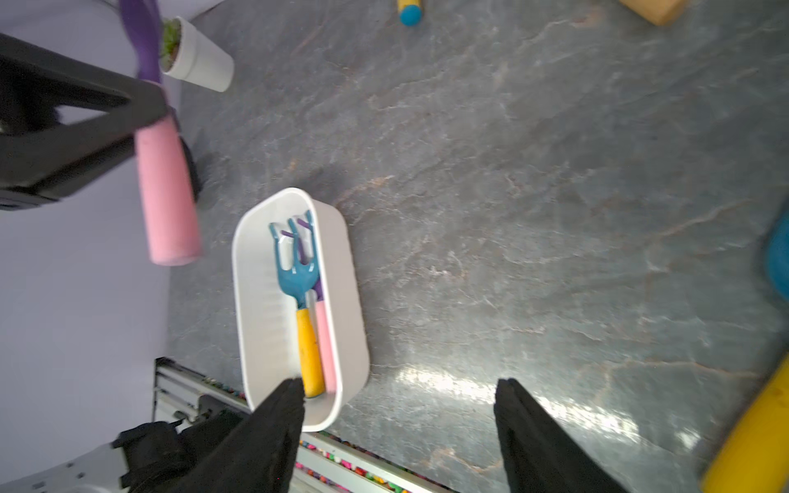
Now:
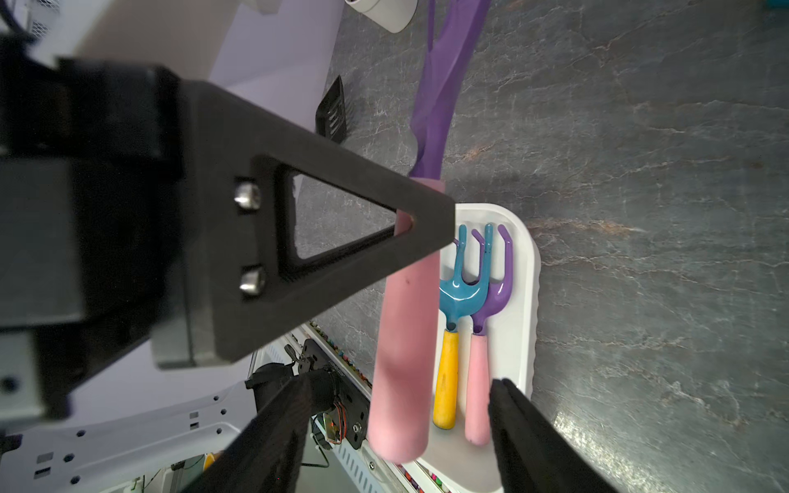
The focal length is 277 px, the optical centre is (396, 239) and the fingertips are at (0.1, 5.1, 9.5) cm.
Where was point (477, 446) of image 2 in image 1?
[333, 392]
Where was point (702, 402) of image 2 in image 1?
[446, 272]
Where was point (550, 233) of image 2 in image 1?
[349, 201]
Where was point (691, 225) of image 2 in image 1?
[412, 162]
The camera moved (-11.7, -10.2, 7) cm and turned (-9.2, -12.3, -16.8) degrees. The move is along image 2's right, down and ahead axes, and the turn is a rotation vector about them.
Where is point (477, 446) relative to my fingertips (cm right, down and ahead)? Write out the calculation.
In image 1: (333, 392)
Lens distortion: small
With the camera's turn undone = (333, 392) rotated by (9.2, 12.3, 16.8) degrees = (364, 321)
Disparity in y = 321 - 446 = -125 px
Pixels from centre = 321 - 239 = 82 px
Depth = (focal length · move down - pixels from centre · move ahead) / disparity = (277 · (-10.2) - 82 · 7) / (-125) = (-2825.4 - 574) / (-125) = -3399.4 / (-125) = 27.2 cm
Right of the camera ≈ 8.0 cm
Down from the camera ≈ 19.0 cm
Offset = (right, down, depth) - fingertips = (8.0, 19.0, 27.2) - (0.1, 5.1, 9.5) = (7.9, 13.9, 17.7) cm
Is that point where the fingertips would close? no
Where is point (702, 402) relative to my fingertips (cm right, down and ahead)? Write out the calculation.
In image 1: (446, 272)
Lens distortion: small
With the camera's turn undone = (446, 272) rotated by (9.2, 12.3, 16.8) degrees = (503, 251)
Disparity in x = 503 - 702 = -199 px
Pixels from centre = 503 - 396 = 107 px
Depth = (focal length · move right - pixels from centre · move ahead) / disparity = (277 · (-11.7) - 107 · 7) / (-199) = (-3240.9 - 749) / (-199) = -3989.9 / (-199) = 20.0 cm
Right of the camera ≈ 22.2 cm
Down from the camera ≈ 11.0 cm
Offset = (right, down, depth) - fingertips = (22.2, 11.0, 20.0) - (0.1, 5.1, 9.5) = (22.1, 5.9, 10.5) cm
Is that point where the fingertips would close? no
